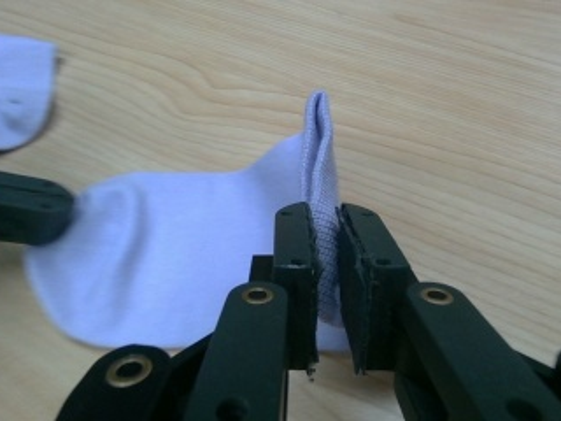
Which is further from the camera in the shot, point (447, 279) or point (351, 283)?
point (447, 279)

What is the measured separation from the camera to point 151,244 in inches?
6.48

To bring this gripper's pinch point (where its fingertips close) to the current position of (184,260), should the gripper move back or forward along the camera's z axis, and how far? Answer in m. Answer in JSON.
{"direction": "forward", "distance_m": 0.048}

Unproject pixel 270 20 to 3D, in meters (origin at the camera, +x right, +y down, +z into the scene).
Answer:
(-0.006, -0.128, 0.255)

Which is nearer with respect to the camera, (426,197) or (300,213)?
(300,213)

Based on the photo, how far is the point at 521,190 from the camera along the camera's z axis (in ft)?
0.539

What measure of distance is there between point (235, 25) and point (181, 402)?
9.85 inches

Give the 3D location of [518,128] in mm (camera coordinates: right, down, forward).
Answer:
(117, -40, 184)

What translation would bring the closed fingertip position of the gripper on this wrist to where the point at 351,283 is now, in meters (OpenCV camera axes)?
(0.004, 0.009, -0.030)

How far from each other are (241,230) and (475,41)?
182 millimetres

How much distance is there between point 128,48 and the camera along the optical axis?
0.253 metres

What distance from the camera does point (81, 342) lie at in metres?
0.148

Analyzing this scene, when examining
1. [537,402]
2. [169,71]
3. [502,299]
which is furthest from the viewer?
[169,71]

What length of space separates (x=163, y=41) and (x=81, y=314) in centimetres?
18.5

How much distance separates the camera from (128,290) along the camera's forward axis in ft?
0.506

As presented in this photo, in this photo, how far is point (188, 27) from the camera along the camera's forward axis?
260mm

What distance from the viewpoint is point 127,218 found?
0.172 meters

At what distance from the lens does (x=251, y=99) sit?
0.215m

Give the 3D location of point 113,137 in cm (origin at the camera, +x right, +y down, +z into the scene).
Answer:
(-9.1, -4.0, 20.9)

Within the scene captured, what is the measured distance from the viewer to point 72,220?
173mm

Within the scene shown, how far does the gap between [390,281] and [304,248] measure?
0.018 m

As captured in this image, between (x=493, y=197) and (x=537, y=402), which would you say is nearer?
(x=537, y=402)

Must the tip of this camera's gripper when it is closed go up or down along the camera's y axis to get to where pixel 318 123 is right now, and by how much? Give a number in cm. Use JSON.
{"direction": "up", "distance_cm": 2.9}

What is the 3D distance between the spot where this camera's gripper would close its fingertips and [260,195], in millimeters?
64

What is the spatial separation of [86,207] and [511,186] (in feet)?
0.628

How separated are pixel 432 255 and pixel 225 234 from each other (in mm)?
86

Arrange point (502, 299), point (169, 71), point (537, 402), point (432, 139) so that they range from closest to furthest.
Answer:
point (537, 402) < point (502, 299) < point (432, 139) < point (169, 71)
